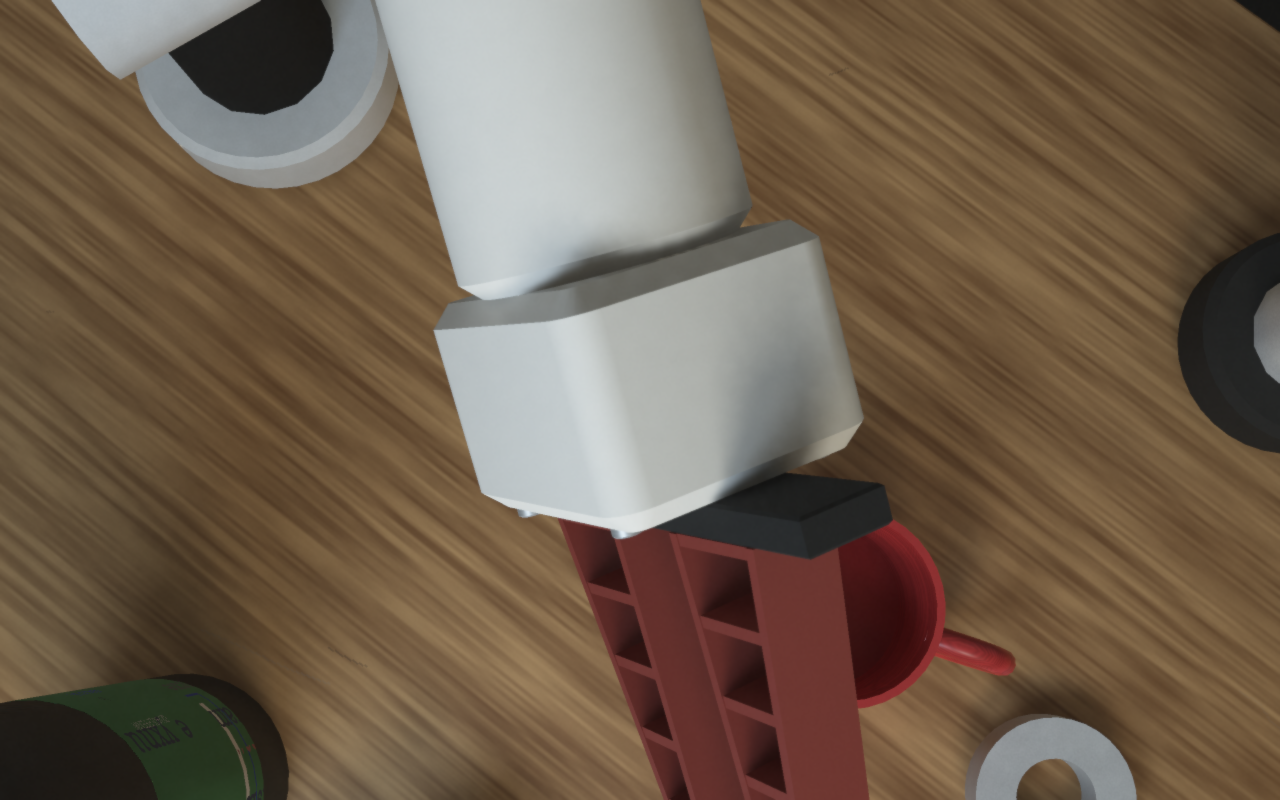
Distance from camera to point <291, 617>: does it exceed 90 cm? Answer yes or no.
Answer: No
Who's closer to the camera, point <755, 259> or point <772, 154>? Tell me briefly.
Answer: Comparing how far point <755, 259> and point <772, 154> are from the camera, the nearer is point <755, 259>.
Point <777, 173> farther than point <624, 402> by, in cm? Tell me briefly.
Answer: The distance from the camera to point <777, 173> exceeds that to point <624, 402> by 42.5 cm.
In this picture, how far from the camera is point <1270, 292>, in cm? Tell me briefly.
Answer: From the viewpoint of this photo, point <1270, 292> is 56.9 cm away.
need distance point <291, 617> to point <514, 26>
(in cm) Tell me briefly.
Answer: The vector from point <291, 617> to point <514, 26> has a length of 44.0 cm.
